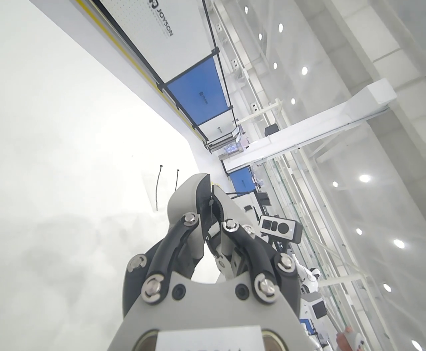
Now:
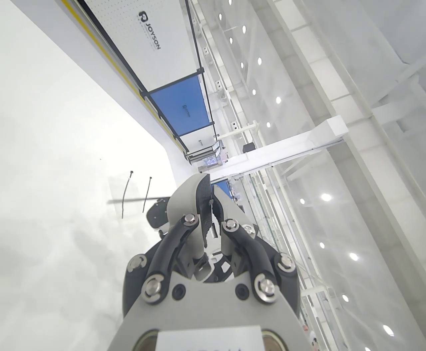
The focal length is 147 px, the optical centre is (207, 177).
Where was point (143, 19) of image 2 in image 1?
[154, 5]
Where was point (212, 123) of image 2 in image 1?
[230, 107]
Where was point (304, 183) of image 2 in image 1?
[337, 164]
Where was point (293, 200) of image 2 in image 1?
[324, 184]
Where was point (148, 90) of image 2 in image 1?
[165, 82]
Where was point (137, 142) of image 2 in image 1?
[161, 136]
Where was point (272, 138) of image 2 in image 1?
[298, 116]
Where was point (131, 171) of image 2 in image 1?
[161, 165]
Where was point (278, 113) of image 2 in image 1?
[304, 87]
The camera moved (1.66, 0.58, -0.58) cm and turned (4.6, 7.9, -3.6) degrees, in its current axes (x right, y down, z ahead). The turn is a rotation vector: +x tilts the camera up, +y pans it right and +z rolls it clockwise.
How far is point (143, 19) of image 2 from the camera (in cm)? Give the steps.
Match in image 1: (154, 5)
Lens distortion: small
With the camera's turn undone = (154, 5) rotated by (-4.6, -7.9, 3.6) degrees = (146, 19)
Shift in x = 146 - 143 = 3 px, too small to triangulate
Estimated depth ≈ 124.1 cm
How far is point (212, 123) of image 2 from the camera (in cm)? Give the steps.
Match in image 1: (230, 107)
Lens distortion: small
With the camera's turn undone = (230, 107) rotated by (-4.6, -7.9, 3.6) degrees = (213, 123)
Shift in x = 213 - 212 = 1 px, too small to triangulate
Estimated depth ≈ 251.7 cm
